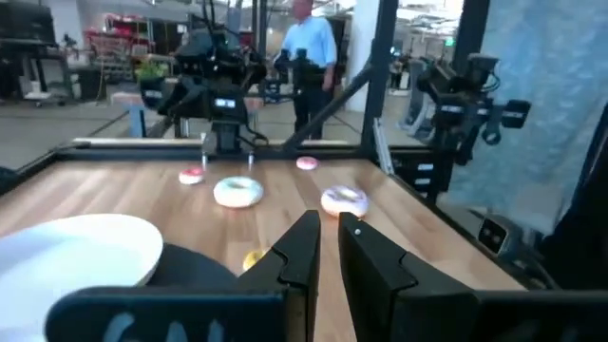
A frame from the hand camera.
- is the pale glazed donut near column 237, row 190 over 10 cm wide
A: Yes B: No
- B
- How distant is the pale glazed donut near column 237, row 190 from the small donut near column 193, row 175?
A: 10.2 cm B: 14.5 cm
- B
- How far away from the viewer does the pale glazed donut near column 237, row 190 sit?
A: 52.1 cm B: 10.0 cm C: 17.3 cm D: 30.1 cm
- A
